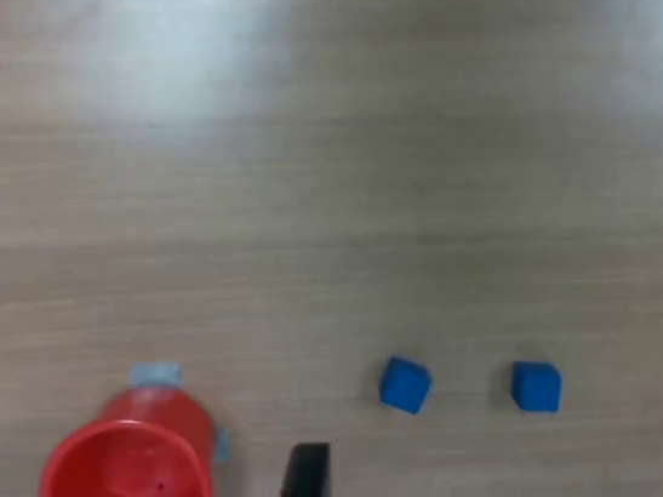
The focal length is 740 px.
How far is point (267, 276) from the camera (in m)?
0.487
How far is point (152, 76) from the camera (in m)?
0.462
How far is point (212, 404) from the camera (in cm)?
49.5
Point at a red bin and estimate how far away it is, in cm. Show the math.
Location: (125, 462)
Opposite edges: (64, 439), (213, 439)
Apparent span = 213 - 64 = 149 px
Physical span ≈ 9.0 cm
Depth = focal length * physical span / apparent span = 740 * 9.0 / 149 = 44.7 cm
